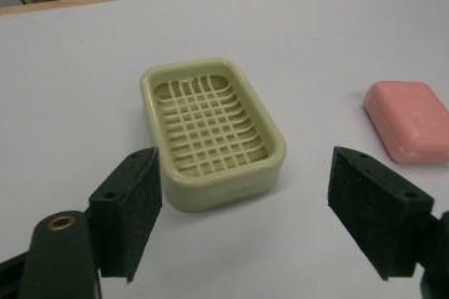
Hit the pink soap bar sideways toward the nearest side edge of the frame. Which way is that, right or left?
Right
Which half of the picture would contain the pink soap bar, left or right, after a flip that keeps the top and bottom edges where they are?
Left
